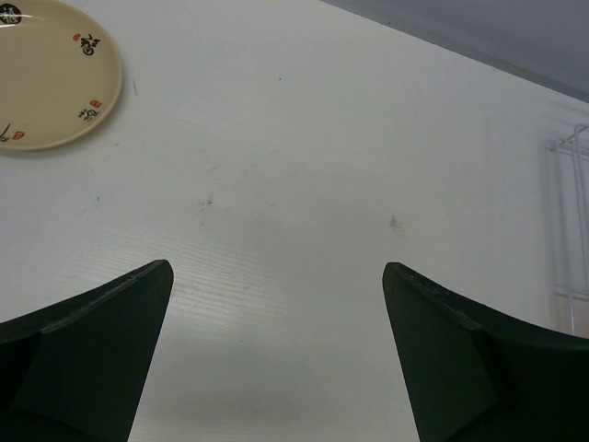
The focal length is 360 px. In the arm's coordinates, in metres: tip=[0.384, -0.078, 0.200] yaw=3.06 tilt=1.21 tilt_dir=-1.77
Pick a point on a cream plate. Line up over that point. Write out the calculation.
Cream plate: at (60, 71)
Where the gripper would land: (227, 306)
Gap right in the image ≈ -0.165 m
Gap up in the image ≈ 0.205 m
Image right, in the arm's axes = (cos(yaw), sin(yaw)) = (cos(3.06), sin(3.06)) = (-0.997, 0.082)
Image up, in the arm's axes = (-sin(yaw), cos(yaw)) = (-0.082, -0.997)
Move = gap right × image right + gap up × image up = -0.165 × (-0.997, 0.082) + 0.205 × (-0.082, -0.997) = (0.148, -0.218) m
Goal = tip + move = (0.384, -0.078) + (0.148, -0.218) = (0.532, -0.296) m
Distance to move = √(0.148² + (-0.218)²) = 0.263 m
Already lined up (within 0.02 m)? 0.263 ≥ 0.02, so no
